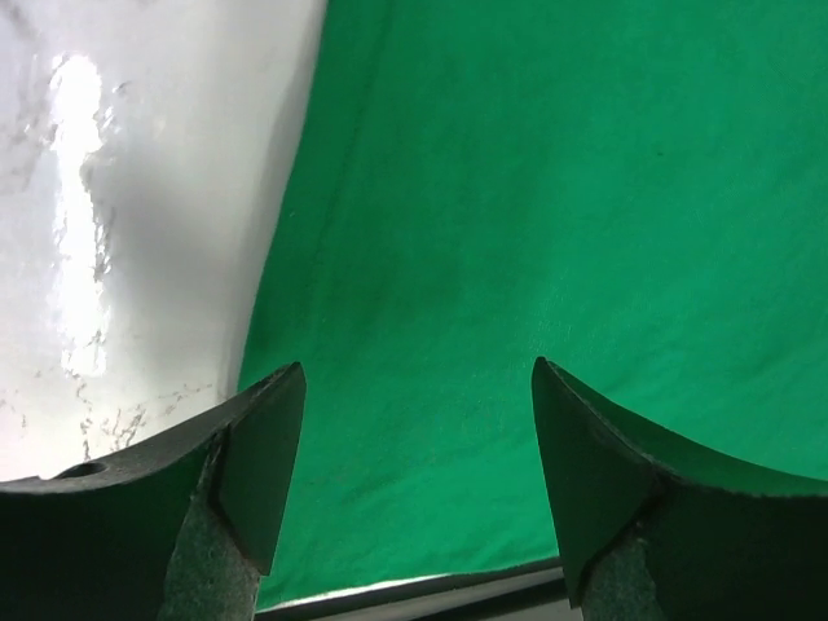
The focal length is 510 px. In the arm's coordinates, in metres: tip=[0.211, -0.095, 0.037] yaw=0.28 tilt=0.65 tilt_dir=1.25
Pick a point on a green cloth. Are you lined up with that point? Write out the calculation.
Green cloth: at (582, 184)
Going straight down, the gripper lands at: (383, 340)
Error right in the picture ≈ 0.078 m
Error up in the picture ≈ 0.048 m
Picture right, in the arm's axes = (cos(yaw), sin(yaw)) = (cos(0.28), sin(0.28)) = (0.961, 0.276)
Picture up, in the arm's axes = (-sin(yaw), cos(yaw)) = (-0.276, 0.961)
Move = error right · picture right + error up · picture up = 0.078 · (0.961, 0.276) + 0.048 · (-0.276, 0.961) = (0.062, 0.068) m
Goal = tip + move = (0.211, -0.095) + (0.062, 0.068) = (0.273, -0.027) m
Length of the move = √(0.062² + 0.068²) = 0.092 m
Lined up (within 0.02 m)? 0.092 ≥ 0.02, so no
